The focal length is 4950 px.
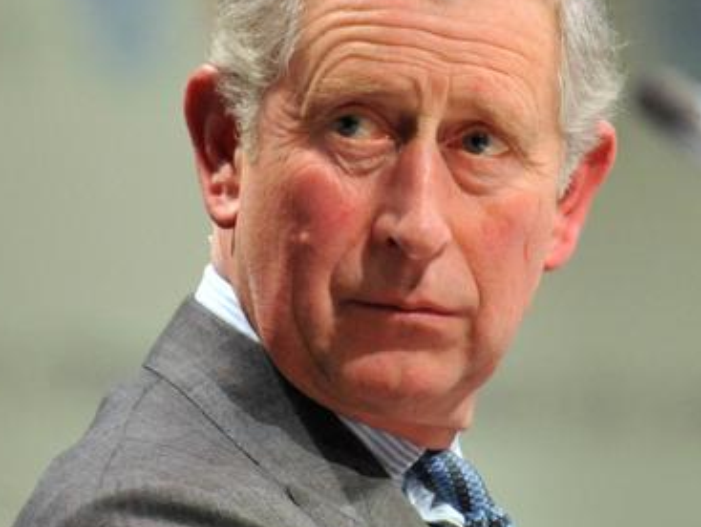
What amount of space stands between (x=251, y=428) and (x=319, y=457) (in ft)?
0.24

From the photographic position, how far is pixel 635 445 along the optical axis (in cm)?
1089

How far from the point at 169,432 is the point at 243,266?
398mm

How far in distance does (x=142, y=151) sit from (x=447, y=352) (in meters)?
4.84

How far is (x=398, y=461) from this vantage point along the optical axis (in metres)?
4.75

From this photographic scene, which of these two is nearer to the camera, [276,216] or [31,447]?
[276,216]

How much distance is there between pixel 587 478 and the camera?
10819 millimetres

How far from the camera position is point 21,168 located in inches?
360

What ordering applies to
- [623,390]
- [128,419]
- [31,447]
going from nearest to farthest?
[128,419] → [31,447] → [623,390]

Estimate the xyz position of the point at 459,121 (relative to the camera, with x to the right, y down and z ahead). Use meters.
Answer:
(0.10, -0.13, 4.63)

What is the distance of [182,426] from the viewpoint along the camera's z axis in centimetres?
450

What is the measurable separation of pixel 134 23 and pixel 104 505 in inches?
212

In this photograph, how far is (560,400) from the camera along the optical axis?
10702 mm

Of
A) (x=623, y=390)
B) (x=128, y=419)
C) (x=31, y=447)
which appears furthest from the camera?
(x=623, y=390)

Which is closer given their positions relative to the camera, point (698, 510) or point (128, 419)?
point (128, 419)

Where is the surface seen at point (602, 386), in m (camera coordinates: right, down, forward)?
(0.55, 0.27, 10.87)

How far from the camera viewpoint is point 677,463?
11.0 m

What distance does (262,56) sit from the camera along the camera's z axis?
4.80m

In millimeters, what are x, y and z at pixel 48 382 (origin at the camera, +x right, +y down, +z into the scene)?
(-561, 222, 9202)

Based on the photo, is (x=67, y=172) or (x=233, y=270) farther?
(x=67, y=172)

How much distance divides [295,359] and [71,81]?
15.3ft

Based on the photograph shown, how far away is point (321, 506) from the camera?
4.44 m

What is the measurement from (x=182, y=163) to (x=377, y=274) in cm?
503
